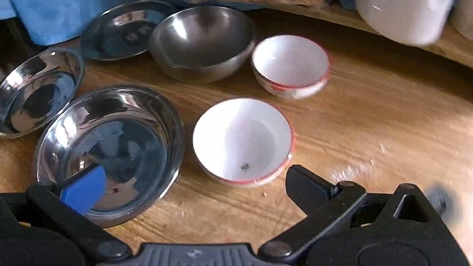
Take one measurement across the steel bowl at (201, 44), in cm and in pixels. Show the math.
Physical size ≈ 12.3 cm
Edges: (149, 44), (254, 44)
Size in the image = 254 − 149 = 105 px
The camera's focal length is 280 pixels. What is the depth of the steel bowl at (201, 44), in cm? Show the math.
Distance = focal length × physical size ÷ size in the image = 280 × 12.3 ÷ 105 = 32.8 cm
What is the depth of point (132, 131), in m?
0.296
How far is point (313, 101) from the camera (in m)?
0.299
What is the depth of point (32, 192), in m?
0.078
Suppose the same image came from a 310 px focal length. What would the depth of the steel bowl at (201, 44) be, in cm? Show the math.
Distance = focal length × physical size ÷ size in the image = 310 × 12.3 ÷ 105 = 36.3 cm
